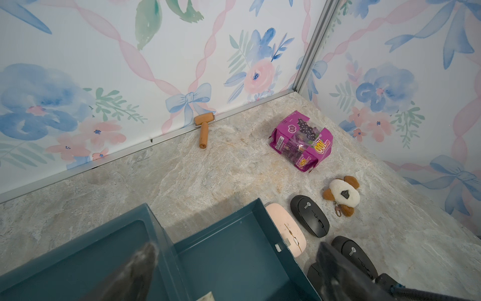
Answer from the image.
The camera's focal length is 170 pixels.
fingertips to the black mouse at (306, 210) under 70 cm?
Yes

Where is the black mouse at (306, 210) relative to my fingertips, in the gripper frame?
Right 16.0 cm; down 19.8 cm; forward 22.8 cm

